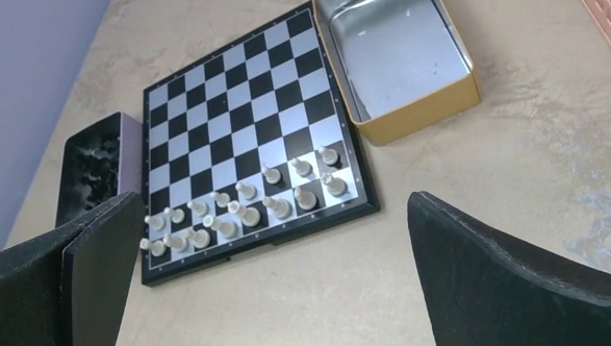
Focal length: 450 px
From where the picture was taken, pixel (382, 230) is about 42.1 centimetres away.
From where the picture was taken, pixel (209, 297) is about 47.7 centimetres away.
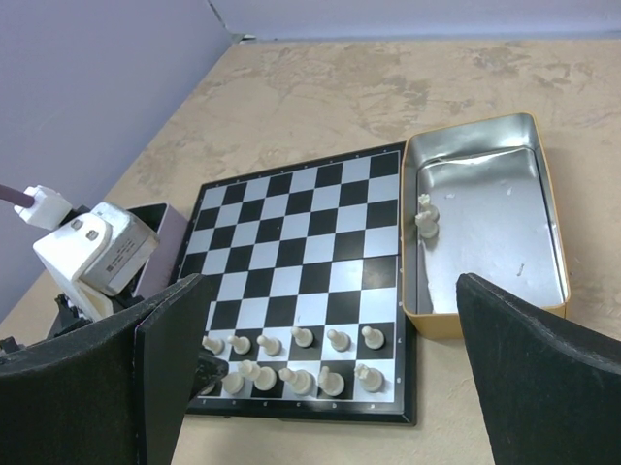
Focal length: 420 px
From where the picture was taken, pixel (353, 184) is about 44.5 centimetres away.
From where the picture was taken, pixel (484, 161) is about 40.6 centimetres away.
